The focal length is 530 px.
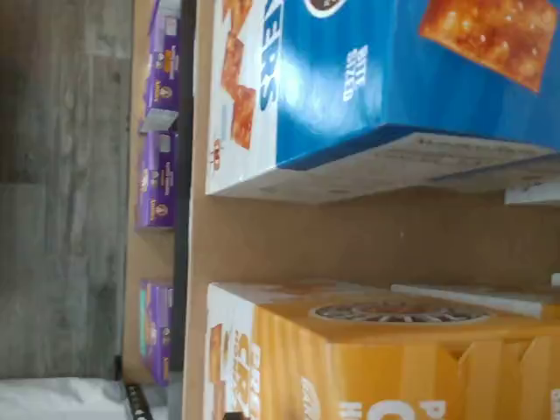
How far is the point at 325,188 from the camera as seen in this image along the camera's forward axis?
253mm

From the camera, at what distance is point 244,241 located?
1.067ft

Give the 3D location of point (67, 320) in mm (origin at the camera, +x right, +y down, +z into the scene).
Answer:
(-394, 181, 953)

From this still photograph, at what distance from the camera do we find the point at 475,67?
12.5cm

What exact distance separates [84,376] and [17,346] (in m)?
0.125

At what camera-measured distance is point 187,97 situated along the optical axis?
354 mm

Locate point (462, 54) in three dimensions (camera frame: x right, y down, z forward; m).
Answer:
(0.041, -0.038, 0.124)

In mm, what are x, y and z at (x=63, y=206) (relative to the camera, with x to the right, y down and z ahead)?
(-405, -23, 960)

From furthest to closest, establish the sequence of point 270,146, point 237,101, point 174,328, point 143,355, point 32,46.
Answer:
point 32,46 → point 143,355 → point 174,328 → point 237,101 → point 270,146

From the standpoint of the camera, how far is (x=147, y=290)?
838 mm

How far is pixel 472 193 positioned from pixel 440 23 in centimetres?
28.1

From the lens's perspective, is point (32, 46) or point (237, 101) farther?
point (32, 46)

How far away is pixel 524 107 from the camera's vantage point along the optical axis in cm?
12.8

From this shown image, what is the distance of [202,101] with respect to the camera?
32.2cm

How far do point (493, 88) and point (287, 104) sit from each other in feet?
0.260

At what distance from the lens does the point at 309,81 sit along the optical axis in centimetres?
16.9

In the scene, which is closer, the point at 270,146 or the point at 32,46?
the point at 270,146

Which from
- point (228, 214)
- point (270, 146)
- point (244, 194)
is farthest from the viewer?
point (228, 214)

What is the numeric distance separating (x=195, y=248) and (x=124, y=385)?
672 millimetres

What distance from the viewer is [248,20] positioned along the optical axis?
243mm

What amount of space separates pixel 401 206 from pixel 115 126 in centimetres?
76.9

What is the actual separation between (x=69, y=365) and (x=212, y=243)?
76.0cm

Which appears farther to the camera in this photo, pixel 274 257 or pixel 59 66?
pixel 59 66
